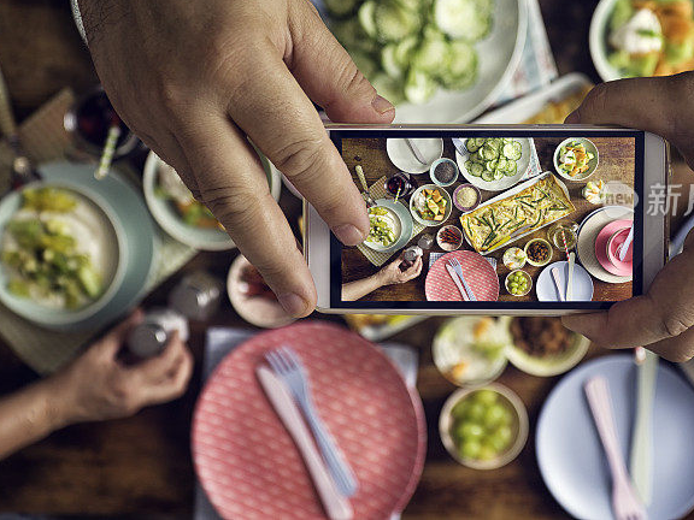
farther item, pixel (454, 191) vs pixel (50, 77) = pixel (50, 77)
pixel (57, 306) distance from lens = 32.6 inches
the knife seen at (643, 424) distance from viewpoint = 33.6 inches
